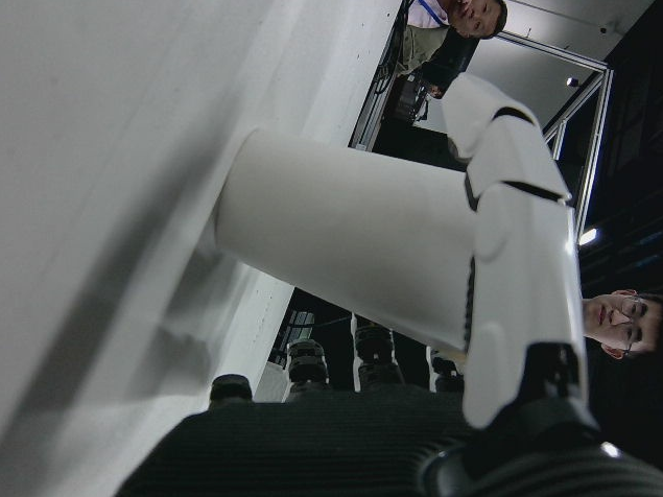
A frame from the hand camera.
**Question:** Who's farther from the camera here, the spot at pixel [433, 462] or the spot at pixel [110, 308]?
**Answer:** the spot at pixel [110, 308]

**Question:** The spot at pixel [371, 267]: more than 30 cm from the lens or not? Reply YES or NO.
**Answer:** NO

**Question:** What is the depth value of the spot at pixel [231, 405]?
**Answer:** 9.8 cm

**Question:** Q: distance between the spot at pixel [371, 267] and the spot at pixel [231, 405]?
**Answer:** 7.3 cm

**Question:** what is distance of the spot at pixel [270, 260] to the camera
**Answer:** 17.4 cm

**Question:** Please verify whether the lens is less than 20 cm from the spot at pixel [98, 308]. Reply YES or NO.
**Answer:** YES

